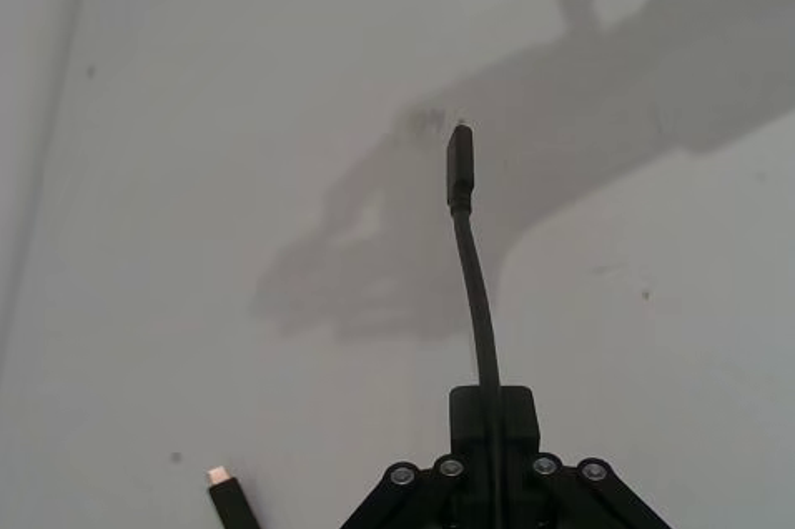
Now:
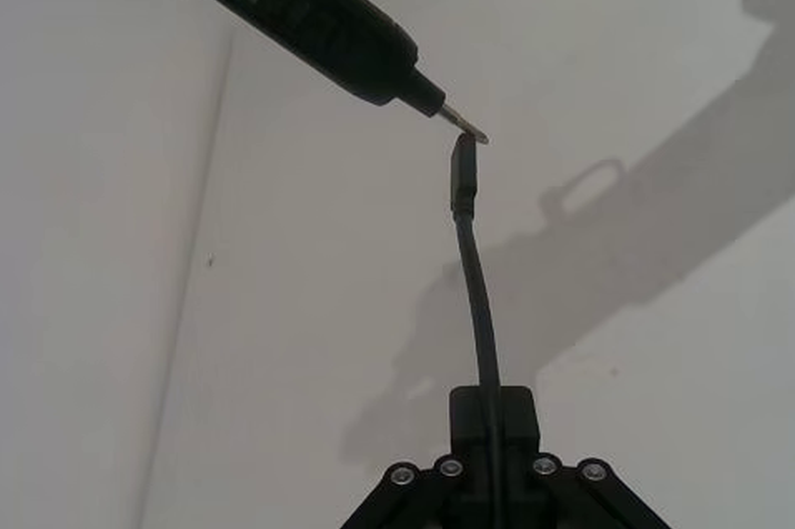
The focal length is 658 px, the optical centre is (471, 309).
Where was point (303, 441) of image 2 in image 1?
[180, 292]
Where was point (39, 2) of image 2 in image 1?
out of view
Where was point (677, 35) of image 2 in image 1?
out of view
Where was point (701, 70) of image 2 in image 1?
out of view
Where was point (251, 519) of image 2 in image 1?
[103, 380]
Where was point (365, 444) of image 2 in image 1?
[263, 310]
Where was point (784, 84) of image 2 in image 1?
out of view
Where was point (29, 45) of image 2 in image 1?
out of view
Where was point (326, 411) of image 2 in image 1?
[216, 258]
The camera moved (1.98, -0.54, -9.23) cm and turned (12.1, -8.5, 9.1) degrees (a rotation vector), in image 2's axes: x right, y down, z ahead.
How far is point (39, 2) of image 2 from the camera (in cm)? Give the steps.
Same point in image 1: out of view, so can't triangulate
Depth by eye ≈ 62.5 cm
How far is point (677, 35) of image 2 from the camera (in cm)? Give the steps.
Same point in image 1: out of view, so can't triangulate
Depth by eye ≈ 35.5 cm
